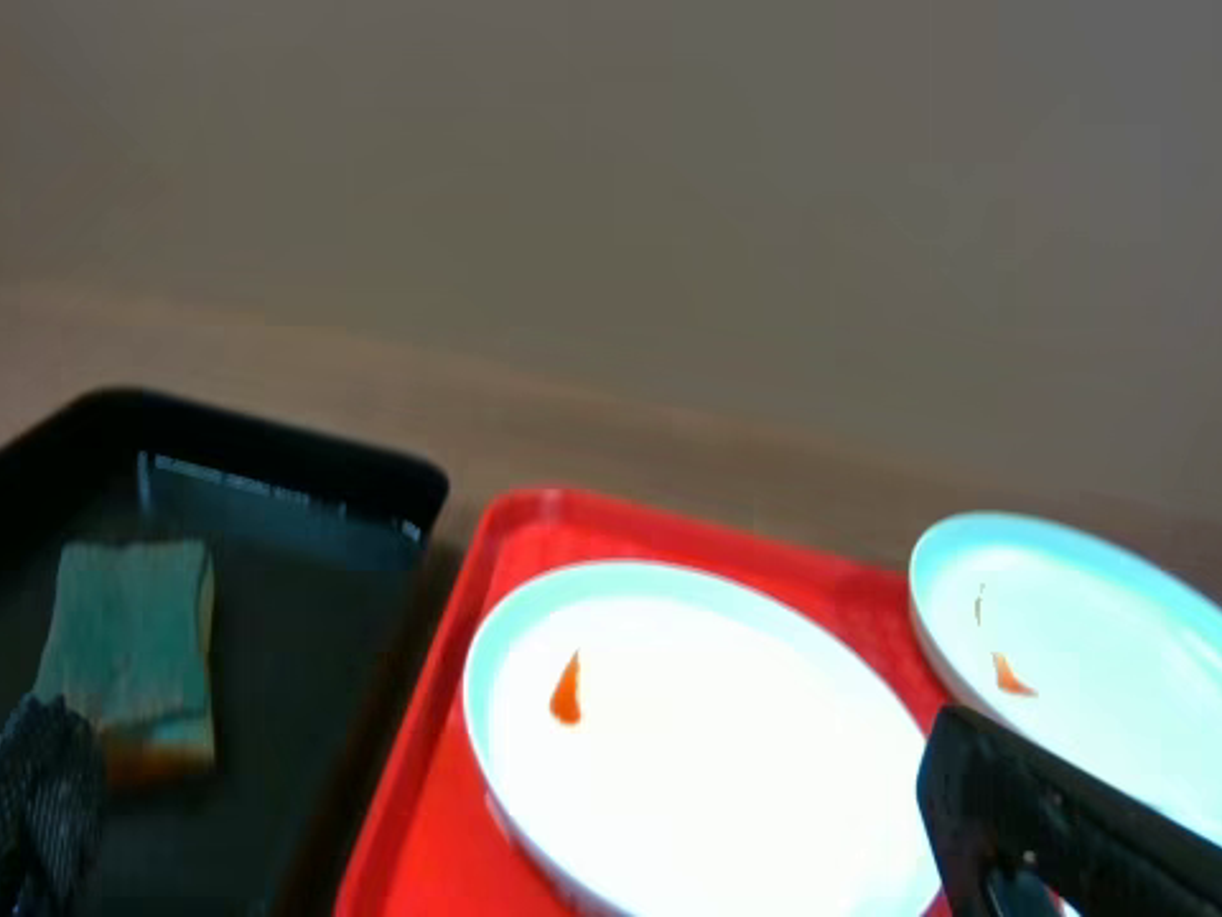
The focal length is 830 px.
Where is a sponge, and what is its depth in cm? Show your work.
Position in the image: (128, 640)
Edge pixels: (42, 663), (204, 663)
Size in the image = 204 - 42 = 162 px
True size: about 5.1 cm
Depth = focal length * true size / size in the image = 830 * 5.1 / 162 = 26.1 cm
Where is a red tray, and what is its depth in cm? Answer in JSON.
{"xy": [439, 864], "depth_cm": 26.2}
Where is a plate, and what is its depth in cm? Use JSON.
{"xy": [716, 801], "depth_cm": 30.5}
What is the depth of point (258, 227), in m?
0.586
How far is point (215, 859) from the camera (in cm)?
24.9
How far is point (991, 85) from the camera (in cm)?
50.4
